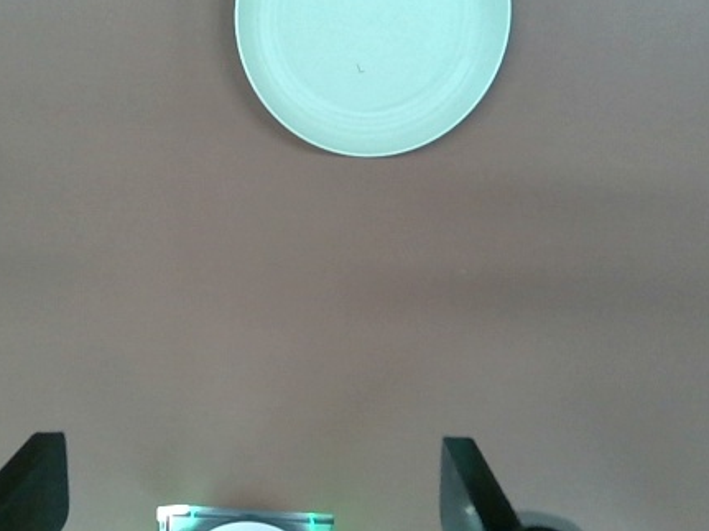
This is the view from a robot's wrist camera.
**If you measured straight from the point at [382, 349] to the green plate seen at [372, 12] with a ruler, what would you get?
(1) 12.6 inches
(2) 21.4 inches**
(1)

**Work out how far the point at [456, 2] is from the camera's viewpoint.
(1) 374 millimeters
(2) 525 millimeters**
(2)

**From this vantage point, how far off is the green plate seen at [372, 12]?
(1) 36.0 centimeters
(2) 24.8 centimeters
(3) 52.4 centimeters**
(3)

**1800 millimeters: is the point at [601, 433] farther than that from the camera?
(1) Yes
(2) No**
(2)

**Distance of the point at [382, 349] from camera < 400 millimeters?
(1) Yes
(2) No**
(2)

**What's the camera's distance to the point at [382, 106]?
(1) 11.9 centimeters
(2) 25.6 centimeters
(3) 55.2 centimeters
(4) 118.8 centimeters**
(3)

